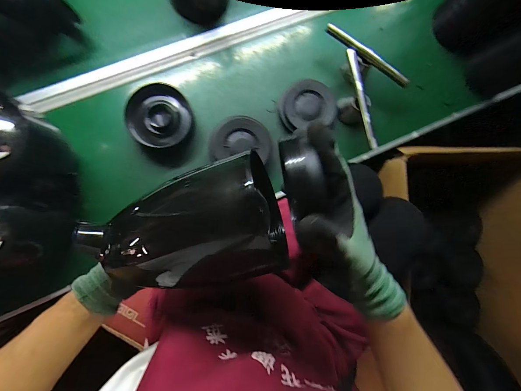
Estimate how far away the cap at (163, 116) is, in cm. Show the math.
Endpoints: (124, 116), (193, 116)
True span ~ 13.4 cm
Span in the image = 193 - 124 = 69 px
Focal length ~ 260 px
Depth = focal length * true span / span in the image = 260 * 13.4 / 69 = 50.5 cm
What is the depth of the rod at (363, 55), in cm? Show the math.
Endpoints: (327, 24), (407, 86)
True span ~ 20.4 cm
Span in the image = sqrt((407 - 327)**2 + (86 - 24)**2) = 101 px
Depth = focal length * true span / span in the image = 260 * 20.4 / 101 = 52.5 cm
